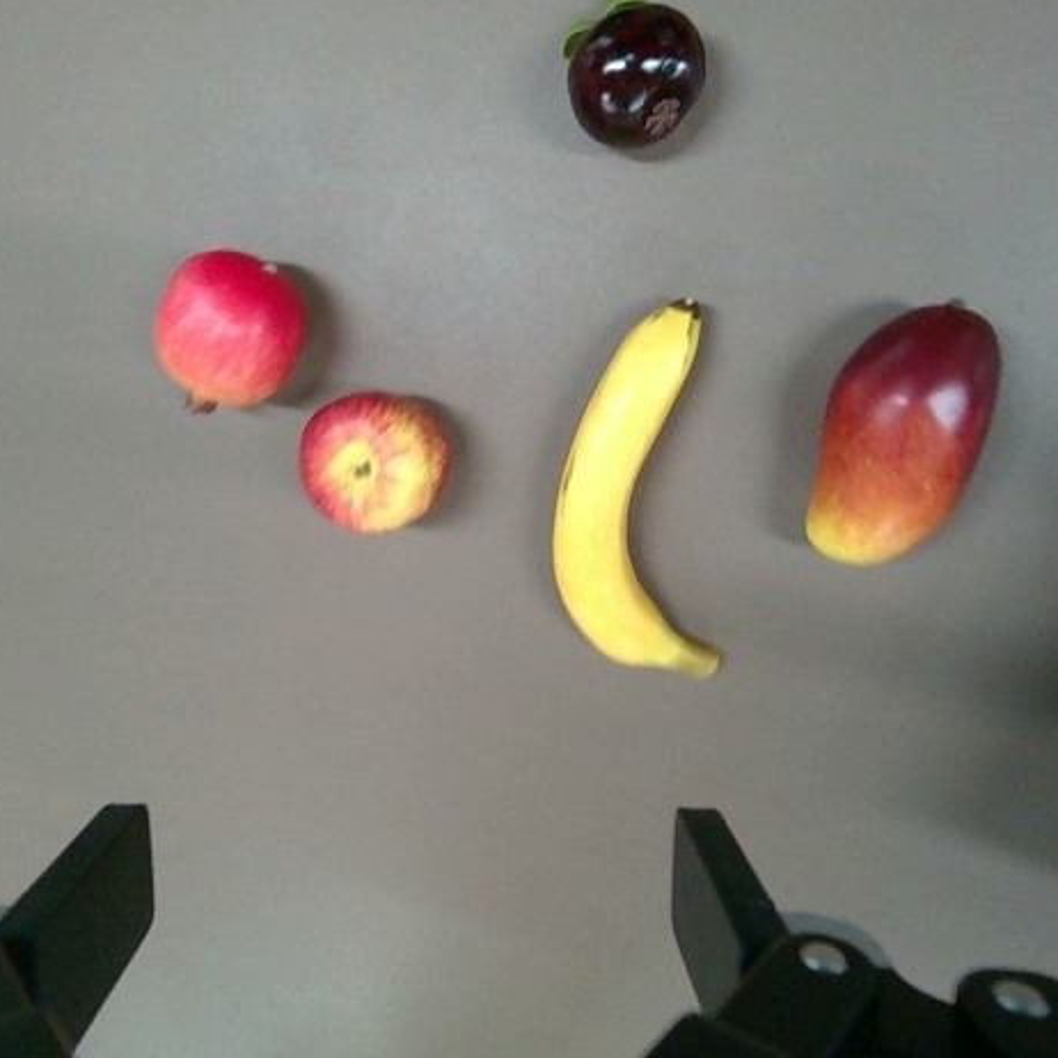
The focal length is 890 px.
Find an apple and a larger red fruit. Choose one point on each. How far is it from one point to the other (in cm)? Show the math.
Apple: at (376, 449), depth ≈ 43.6 cm
Larger red fruit: at (910, 406), depth ≈ 37.4 cm
Gap in the image plane ≈ 23.2 cm
Depth gap = 43.6 - 37.4 = 6.2 cm
Distance = sqrt(gap in the image plane^2 + depth gap^2) = sqrt(23.2^2 + 6.2^2) = 24.0 cm
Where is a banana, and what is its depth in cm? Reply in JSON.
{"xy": [605, 598], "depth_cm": 45.2}
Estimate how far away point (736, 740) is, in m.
0.49
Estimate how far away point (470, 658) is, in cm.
51.7
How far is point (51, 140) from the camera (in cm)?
51.4
